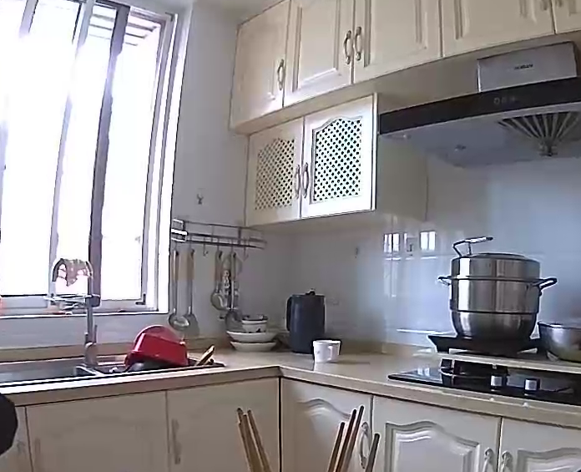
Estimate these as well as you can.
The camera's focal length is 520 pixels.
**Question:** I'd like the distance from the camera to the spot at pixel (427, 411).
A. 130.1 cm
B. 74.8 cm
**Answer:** A

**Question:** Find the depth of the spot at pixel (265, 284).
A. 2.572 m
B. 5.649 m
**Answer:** A

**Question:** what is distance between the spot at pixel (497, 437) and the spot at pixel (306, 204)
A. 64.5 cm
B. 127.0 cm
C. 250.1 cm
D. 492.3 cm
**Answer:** B

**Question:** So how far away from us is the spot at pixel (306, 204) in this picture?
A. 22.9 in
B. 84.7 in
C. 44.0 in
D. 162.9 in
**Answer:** B

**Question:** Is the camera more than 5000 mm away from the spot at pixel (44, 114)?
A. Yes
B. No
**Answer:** B

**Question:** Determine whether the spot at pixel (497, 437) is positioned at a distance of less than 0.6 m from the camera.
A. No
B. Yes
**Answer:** A

